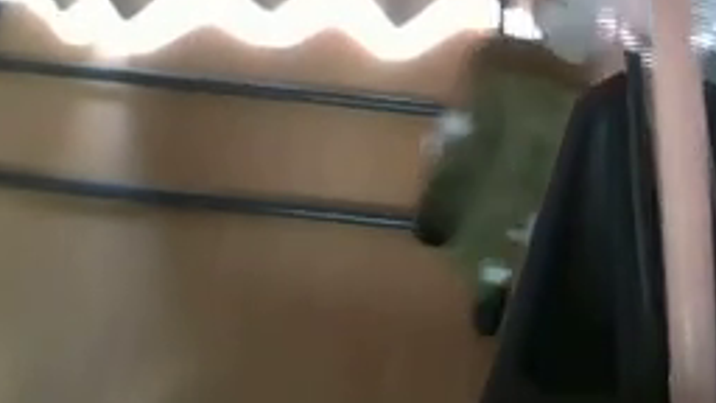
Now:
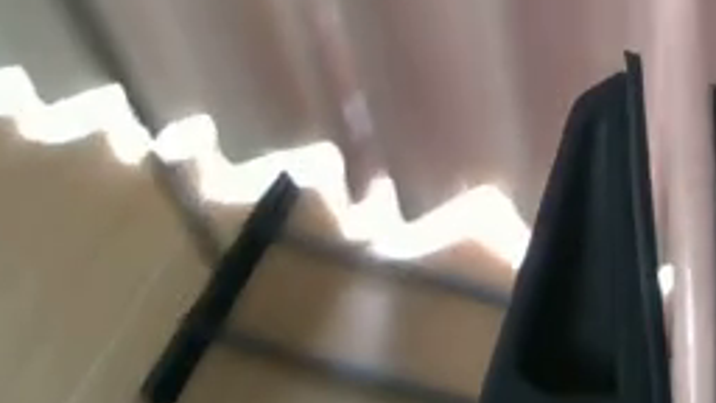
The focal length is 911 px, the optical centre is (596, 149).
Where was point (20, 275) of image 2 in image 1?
out of view
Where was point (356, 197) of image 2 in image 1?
[64, 2]
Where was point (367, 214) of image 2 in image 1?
[81, 17]
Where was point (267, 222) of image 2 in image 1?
out of view
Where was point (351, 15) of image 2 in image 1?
out of view
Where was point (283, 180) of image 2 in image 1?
out of view
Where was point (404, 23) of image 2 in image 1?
out of view
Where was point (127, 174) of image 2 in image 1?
out of view
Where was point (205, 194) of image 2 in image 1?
out of view
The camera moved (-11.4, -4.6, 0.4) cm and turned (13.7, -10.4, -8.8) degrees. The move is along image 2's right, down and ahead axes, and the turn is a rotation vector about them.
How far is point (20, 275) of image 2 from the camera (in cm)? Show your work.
In image 1: out of view, so can't triangulate
Depth ~ 124.8 cm
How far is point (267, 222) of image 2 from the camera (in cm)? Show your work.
In image 1: out of view, so can't triangulate
Depth ~ 128.2 cm
